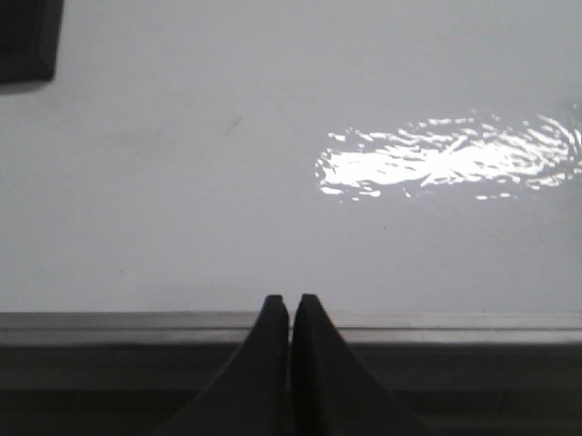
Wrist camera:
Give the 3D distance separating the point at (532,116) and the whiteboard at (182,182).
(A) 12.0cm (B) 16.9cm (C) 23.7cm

C

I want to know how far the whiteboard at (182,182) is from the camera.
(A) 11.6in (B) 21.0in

A

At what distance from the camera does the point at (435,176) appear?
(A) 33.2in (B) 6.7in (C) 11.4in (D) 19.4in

C

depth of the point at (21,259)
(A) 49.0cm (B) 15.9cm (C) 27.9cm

C

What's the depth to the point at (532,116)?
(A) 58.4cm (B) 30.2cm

B

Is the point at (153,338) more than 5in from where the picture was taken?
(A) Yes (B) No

A

